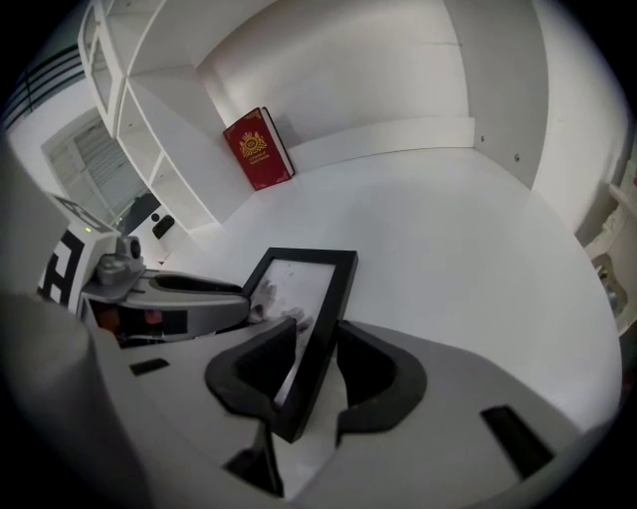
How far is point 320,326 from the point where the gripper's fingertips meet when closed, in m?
0.013

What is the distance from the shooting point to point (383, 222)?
0.547 ft

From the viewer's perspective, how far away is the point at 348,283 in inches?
4.82

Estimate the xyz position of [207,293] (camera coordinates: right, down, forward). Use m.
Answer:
(-0.091, 0.036, 0.104)

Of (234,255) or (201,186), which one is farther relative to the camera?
(201,186)

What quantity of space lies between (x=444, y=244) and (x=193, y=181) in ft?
1.661

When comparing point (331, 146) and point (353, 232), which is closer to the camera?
point (353, 232)

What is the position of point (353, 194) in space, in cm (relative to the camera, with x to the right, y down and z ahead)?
(5.7, -9.1, 23.4)

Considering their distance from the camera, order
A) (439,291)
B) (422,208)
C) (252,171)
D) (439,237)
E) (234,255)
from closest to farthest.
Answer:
(439,291), (439,237), (422,208), (234,255), (252,171)

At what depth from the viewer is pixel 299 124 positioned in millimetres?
386

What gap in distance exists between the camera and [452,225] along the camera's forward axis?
0.128m

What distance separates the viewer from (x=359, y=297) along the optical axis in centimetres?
11.8

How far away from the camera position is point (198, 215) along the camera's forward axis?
42.1cm

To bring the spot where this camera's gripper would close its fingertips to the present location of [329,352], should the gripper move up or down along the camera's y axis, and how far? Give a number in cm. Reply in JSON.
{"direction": "down", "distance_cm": 1.8}

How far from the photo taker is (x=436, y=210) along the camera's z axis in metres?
0.150

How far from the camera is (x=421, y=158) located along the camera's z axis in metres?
0.256

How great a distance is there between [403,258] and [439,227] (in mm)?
60

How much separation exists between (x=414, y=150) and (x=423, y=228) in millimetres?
304

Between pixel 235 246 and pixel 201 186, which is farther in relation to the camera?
pixel 201 186

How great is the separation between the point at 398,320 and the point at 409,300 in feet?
0.059

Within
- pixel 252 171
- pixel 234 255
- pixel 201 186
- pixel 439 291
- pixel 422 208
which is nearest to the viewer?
pixel 439 291

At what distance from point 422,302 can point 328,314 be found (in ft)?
0.236

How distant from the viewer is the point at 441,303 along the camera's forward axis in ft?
0.294

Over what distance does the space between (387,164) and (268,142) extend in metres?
0.315

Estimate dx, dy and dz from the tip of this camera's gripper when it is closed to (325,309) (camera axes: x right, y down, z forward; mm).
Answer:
(13, -7, 5)

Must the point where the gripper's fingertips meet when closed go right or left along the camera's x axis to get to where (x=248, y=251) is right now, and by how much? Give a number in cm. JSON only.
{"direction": "left", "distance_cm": 10.6}

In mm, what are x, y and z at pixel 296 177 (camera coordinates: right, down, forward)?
(-66, -213, 414)
